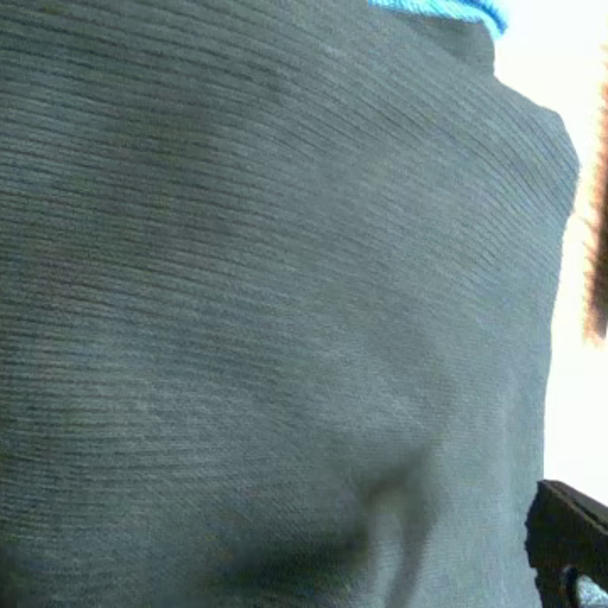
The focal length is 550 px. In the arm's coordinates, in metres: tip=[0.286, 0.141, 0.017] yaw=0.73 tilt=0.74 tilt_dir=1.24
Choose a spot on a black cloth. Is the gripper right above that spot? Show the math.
Black cloth: at (238, 188)
Spot straight below the gripper: (257, 500)
Offset right in the picture ≈ -0.006 m
Offset up in the picture ≈ 0.052 m
Picture right, in the arm's axes = (cos(yaw), sin(yaw)) = (cos(0.73), sin(0.73)) = (0.745, 0.667)
Picture up, in the arm's axes = (-sin(yaw), cos(yaw)) = (-0.667, 0.745)
Move = offset right × picture right + offset up × picture up = -0.006 × (0.745, 0.667) + 0.052 × (-0.667, 0.745) = (-0.039, 0.035) m
New position = tip + move = (0.286, 0.141) + (-0.039, 0.035) = (0.247, 0.176) m
Distance to move = √((-0.039)² + 0.035²) = 0.052 m
Lined up (within 0.02 m)? 0.052 ≥ 0.02, so no
